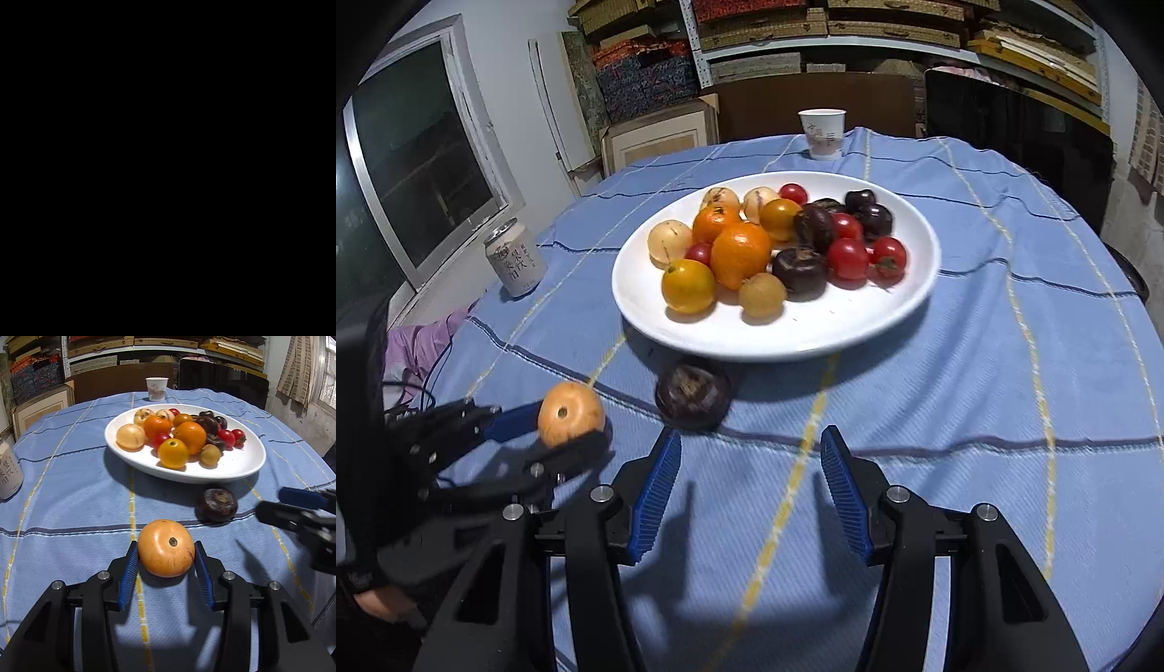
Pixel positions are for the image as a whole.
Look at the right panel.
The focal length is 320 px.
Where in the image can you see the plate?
[828,331]

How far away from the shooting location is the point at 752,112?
3.507 feet

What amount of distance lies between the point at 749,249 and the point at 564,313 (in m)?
0.202

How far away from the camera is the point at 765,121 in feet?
3.559

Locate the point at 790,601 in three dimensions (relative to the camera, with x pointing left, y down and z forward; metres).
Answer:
(-0.017, 0.108, 0.106)

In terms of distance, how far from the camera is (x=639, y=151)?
1.240 meters

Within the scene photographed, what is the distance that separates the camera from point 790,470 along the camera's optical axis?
150mm

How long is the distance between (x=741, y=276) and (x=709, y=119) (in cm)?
131.1

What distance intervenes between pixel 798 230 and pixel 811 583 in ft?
0.756

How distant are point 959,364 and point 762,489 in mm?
136

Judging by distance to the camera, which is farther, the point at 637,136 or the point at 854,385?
the point at 637,136

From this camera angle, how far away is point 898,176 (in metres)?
0.368

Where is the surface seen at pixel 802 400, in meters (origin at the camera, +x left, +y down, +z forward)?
(-0.028, 0.027, 0.175)

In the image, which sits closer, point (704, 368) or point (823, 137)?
point (704, 368)

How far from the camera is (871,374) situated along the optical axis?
0.175 metres

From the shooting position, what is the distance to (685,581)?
119mm

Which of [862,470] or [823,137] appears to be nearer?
[862,470]

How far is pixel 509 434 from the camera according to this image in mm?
145

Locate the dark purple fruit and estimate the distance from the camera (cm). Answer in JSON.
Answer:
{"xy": [692, 395], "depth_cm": 16.6}
